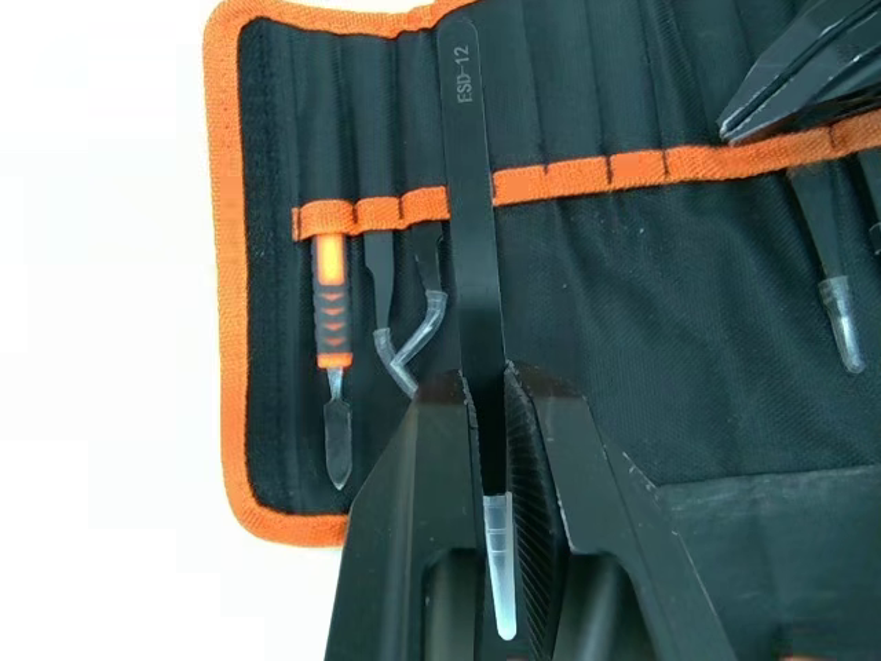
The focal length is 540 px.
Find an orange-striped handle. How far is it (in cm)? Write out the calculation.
Location: (328, 247)
Endpoints: (329, 234), (334, 366)
Size in the image = √((334 − 329)² + (366 − 234)²) = 132 px
Real size ≈ 3.9 cm
Distance = focal length × real size / size in the image = 540 × 3.9 / 132 = 16.0 cm
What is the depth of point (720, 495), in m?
0.147
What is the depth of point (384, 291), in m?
0.158
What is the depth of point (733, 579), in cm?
14.4
